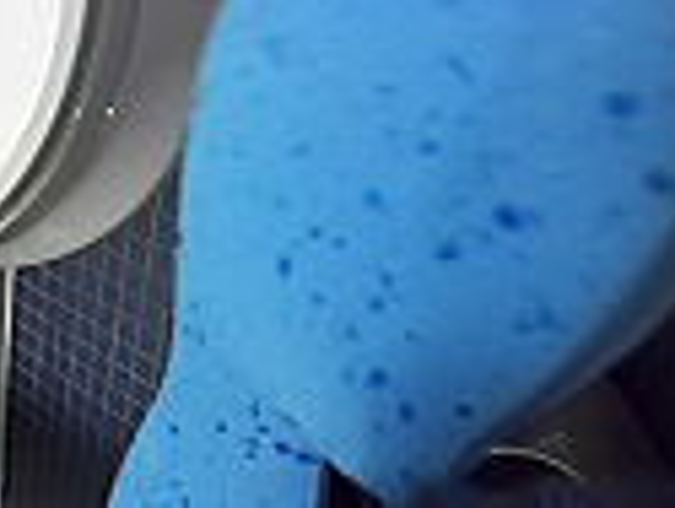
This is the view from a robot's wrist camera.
**Question:** how far apart the spot at pixel x=159, y=208 and the bright blue sponge at x=440, y=229
In millimeters, please. Leave out the unit.
**Answer:** 757

**Question:** how far apart the spot at pixel x=126, y=435 and the spot at pixel x=29, y=424
In millimeters, please. Leave out the unit.
**Answer:** 330

**Question:** how far apart the spot at pixel x=110, y=326 and the spot at pixel x=62, y=397
In millimeters, please. Leave out the unit.
**Answer:** 252

**Question:** how far apart the spot at pixel x=148, y=337 and the spot at pixel x=8, y=337
In millimeters, please. Leave out the unit.
**Answer:** 450

**Question:** Along the viewing direction, how far away is the bright blue sponge at x=440, y=229? In millimeters, please. Leave out the unit.
**Answer:** 73

